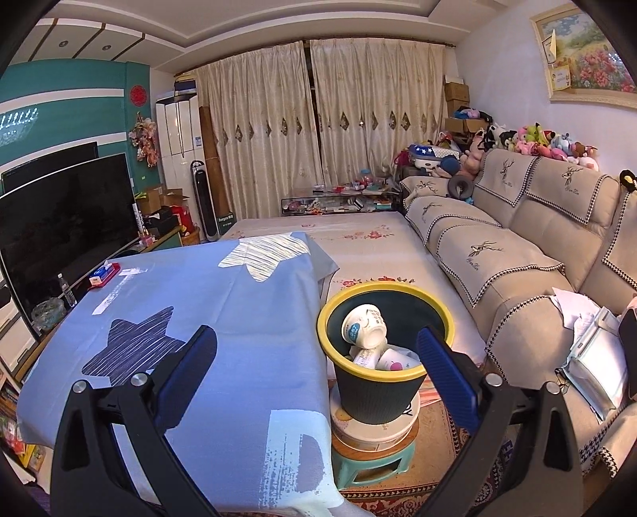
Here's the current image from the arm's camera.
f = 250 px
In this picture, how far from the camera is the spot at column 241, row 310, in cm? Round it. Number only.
37
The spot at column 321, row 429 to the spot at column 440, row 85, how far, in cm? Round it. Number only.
321
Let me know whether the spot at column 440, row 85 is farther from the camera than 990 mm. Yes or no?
Yes.
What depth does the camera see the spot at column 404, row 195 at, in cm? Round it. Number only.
222
